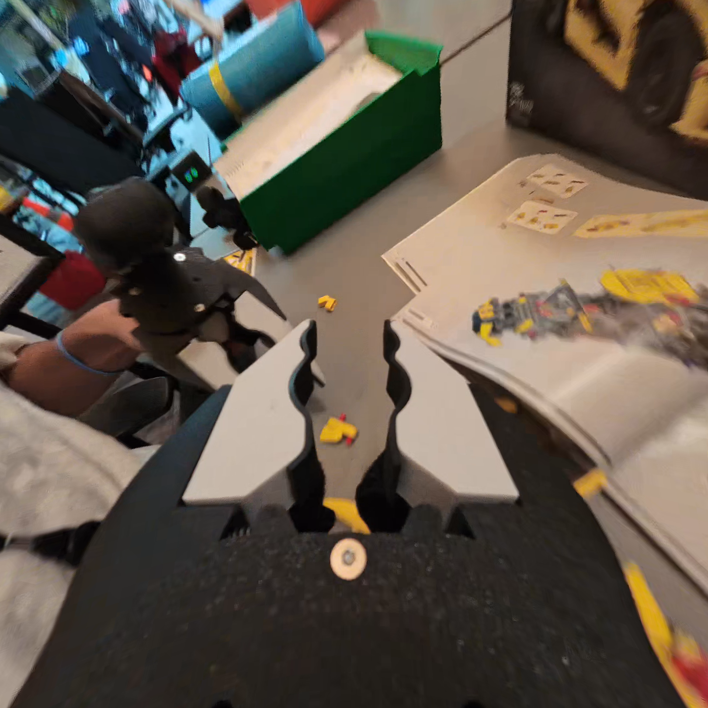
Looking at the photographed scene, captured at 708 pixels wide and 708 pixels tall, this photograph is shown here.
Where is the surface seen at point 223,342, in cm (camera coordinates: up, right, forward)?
(1.0, -11.3, 25.7)

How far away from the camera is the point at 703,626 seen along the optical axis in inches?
5.78

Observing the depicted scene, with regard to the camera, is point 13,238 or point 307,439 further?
point 13,238

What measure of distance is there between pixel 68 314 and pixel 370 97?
3331mm

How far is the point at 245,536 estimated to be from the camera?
5.2 cm

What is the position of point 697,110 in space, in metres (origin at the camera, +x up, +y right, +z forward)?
(0.173, 0.244, 0.211)

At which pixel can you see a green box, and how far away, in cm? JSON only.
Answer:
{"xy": [344, 153], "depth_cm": 35.9}

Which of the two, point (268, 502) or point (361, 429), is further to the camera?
point (361, 429)

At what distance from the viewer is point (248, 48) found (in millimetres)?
711

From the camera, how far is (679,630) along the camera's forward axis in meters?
0.149

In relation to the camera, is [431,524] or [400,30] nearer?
[431,524]

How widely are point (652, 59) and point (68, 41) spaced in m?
5.515

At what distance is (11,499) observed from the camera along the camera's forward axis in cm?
21.3

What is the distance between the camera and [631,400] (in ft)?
0.556

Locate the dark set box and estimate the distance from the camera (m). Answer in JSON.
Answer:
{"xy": [613, 76], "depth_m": 0.245}

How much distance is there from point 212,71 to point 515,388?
40.52 inches

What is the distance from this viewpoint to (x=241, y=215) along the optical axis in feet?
1.703

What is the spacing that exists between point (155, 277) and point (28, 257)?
1.445 ft

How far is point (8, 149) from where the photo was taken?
32.31 inches
